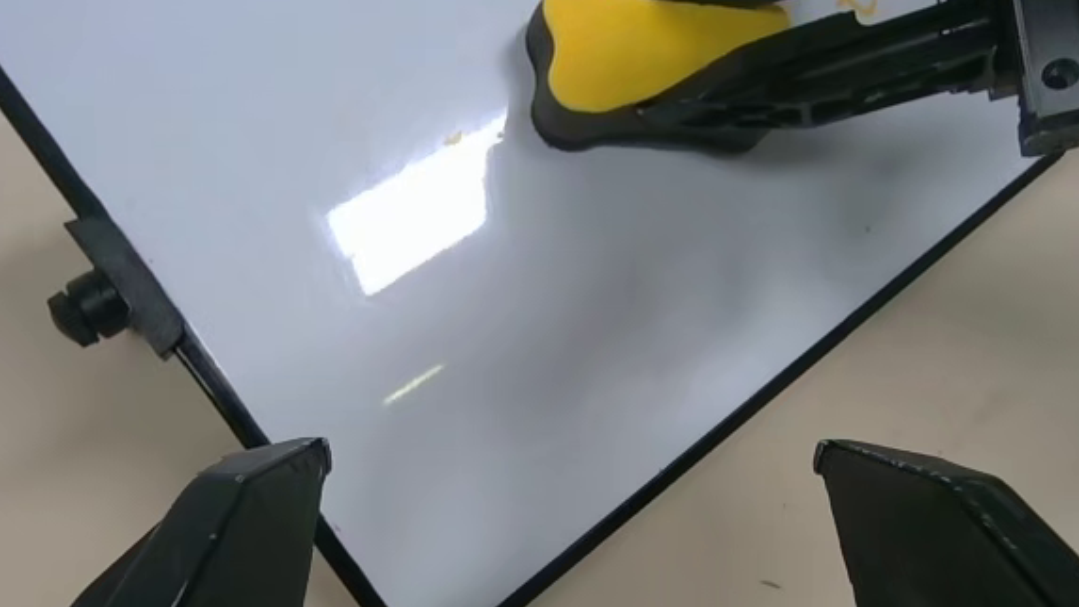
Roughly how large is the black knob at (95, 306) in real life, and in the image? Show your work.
Actual size: about 1.3 cm
Endpoints: (61, 332), (115, 292)
Apparent size = sqrt((115 - 61)^2 + (332 - 292)^2) = 67 px
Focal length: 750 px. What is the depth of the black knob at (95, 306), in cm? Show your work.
Depth = focal length * actual size / apparent size = 750 * 1.3 / 67 = 14.6 cm
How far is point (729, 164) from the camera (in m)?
0.199
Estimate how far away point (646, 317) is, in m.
0.188
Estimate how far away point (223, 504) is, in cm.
7.3
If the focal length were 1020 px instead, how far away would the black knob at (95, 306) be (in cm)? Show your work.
Depth = focal length * actual size / apparent size = 1020 * 1.3 / 67 = 19.8 cm
